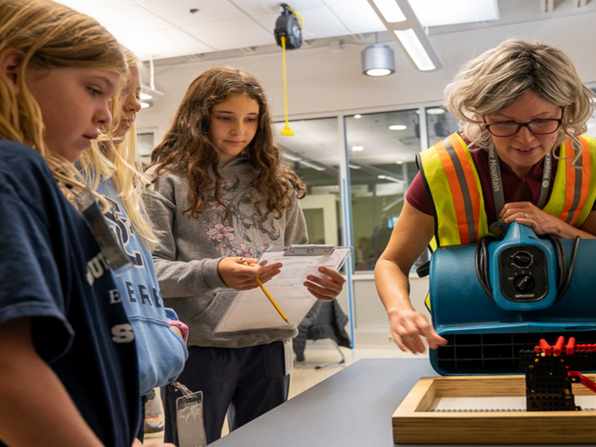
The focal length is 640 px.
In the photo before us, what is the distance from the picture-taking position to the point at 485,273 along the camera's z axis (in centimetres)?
116

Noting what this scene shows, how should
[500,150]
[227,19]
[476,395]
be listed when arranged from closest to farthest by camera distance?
[476,395] → [500,150] → [227,19]

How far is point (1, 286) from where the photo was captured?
494 mm

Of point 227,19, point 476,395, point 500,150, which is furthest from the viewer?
point 227,19

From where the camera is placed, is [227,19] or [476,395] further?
[227,19]

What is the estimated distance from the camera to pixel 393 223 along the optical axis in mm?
6468

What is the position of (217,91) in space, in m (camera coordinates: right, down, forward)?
(-0.21, -0.35, 1.68)

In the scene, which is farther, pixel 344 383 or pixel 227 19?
pixel 227 19

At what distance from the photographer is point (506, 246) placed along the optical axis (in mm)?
1133

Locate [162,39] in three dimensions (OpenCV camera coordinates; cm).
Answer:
(-114, -155, 537)

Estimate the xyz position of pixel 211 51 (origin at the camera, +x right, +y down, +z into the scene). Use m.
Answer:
(-0.78, -1.57, 5.78)

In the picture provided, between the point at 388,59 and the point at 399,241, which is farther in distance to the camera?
the point at 388,59

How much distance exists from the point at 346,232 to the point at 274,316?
4884 mm

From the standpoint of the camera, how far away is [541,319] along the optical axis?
1.13m

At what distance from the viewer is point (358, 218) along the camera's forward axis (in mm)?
6585

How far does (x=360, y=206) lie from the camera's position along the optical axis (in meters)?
6.58

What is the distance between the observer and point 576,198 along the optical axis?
129 centimetres

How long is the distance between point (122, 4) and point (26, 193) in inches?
176

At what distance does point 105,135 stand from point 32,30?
43 centimetres

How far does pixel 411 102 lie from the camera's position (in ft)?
20.3

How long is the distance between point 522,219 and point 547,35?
5132 millimetres

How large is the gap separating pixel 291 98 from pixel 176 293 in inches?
207

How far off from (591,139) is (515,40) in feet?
0.87
